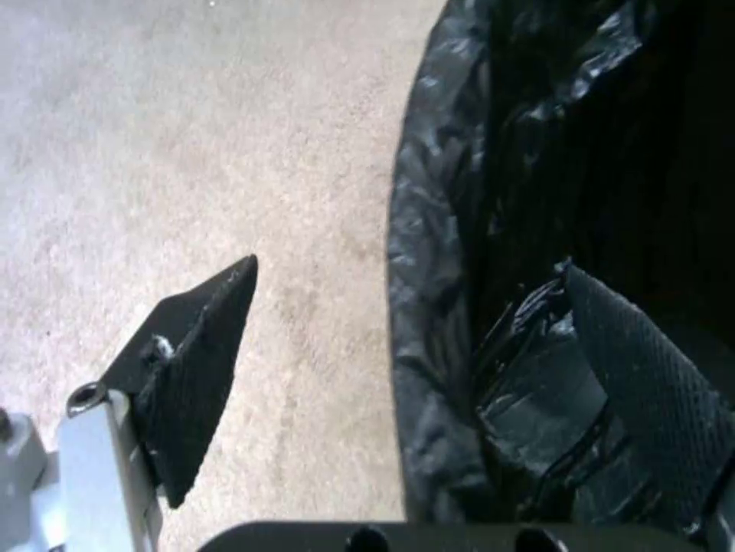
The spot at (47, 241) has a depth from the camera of 41.9 centimeters.
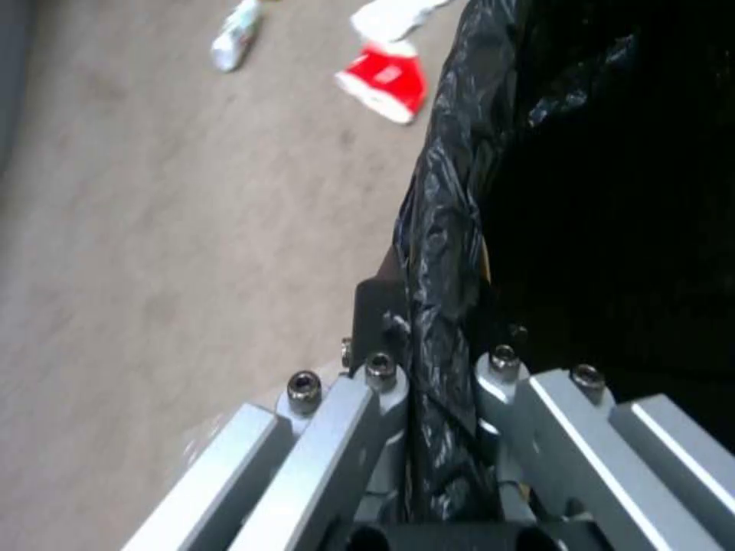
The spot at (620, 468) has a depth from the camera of 6.7 centimeters.
